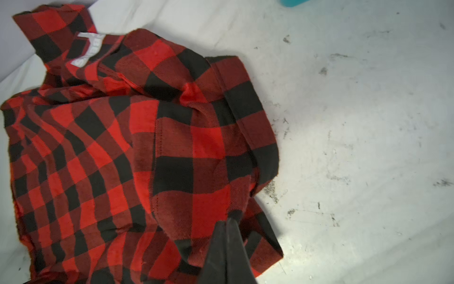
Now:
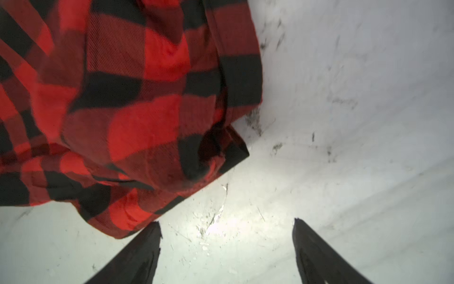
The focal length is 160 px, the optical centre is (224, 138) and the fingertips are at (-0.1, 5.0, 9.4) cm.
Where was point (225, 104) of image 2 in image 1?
[257, 180]
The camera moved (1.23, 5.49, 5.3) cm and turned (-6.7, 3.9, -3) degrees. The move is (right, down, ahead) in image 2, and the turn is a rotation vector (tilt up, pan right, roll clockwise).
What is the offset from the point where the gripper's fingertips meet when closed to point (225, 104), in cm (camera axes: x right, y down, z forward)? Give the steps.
Same point in image 1: (257, 180)
Lens distortion: small, but non-square pixels can throw off triangulation
Depth by eye ≈ 12.4 cm
Right of the camera ≈ 0.0 cm
Down from the camera ≈ -2.5 cm
Offset = (right, down, depth) - fingertips = (0.0, -2.5, 12.4) - (-0.1, 5.0, 9.4) = (0.1, -7.5, 3.0) cm
Between the fingers? no
